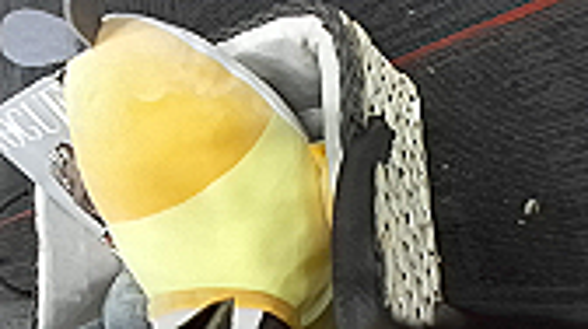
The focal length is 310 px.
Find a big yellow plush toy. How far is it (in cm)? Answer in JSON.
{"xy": [201, 166], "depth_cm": 16.3}
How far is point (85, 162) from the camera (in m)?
0.166
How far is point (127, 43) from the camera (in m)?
0.151
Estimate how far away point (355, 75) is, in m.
0.157
